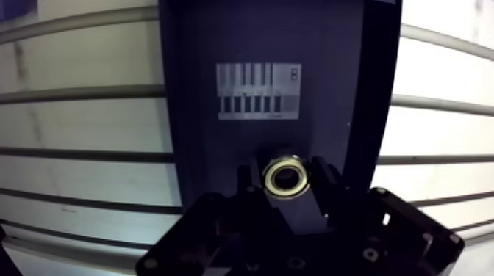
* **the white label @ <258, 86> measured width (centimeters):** 3.5
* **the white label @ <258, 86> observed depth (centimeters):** 16.5
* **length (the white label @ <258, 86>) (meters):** 0.050
